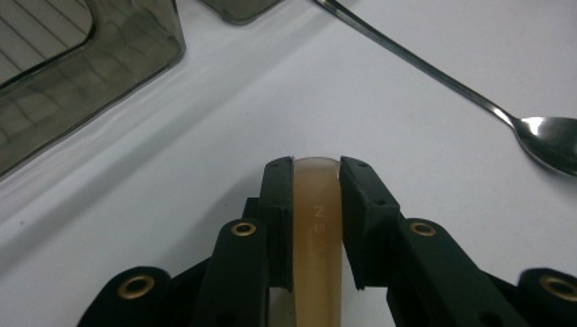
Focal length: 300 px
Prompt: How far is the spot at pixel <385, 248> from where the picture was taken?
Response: about 7.3 cm

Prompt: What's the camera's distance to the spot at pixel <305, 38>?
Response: about 15.9 cm

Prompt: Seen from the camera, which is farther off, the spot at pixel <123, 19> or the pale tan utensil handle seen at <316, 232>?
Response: the spot at pixel <123, 19>

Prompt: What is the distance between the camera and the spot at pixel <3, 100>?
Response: about 9.1 cm

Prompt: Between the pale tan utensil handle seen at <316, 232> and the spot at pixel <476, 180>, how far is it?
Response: about 9.6 cm

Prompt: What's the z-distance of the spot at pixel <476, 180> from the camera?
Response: about 13.6 cm

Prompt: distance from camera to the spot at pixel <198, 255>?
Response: about 10.7 cm

